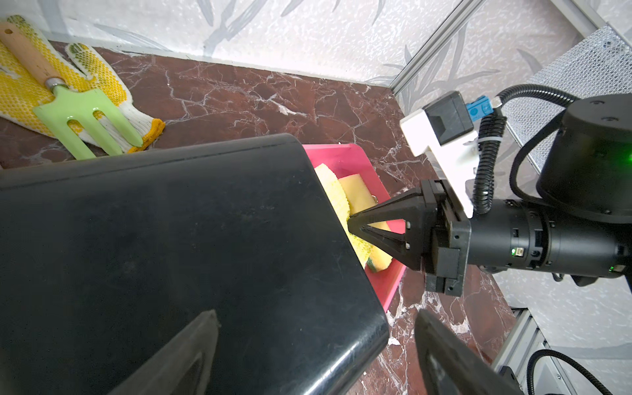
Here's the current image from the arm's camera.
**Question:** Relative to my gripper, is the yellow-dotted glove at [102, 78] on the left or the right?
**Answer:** left

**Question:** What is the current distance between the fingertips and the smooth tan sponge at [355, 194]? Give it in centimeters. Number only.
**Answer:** 21.1

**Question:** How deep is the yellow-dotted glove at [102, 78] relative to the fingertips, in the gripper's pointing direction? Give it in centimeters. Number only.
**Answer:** 27.9

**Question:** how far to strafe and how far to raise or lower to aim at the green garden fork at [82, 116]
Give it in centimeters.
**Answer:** left: 28.6; up: 4.8

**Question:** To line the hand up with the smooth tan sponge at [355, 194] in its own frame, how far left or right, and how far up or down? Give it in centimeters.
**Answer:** right: 5.5; down: 4.2

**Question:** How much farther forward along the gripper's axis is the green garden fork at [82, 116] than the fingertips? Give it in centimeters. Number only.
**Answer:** 22.3

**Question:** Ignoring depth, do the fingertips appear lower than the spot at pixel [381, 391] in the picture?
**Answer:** no

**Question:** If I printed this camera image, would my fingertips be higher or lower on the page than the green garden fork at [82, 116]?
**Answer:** lower

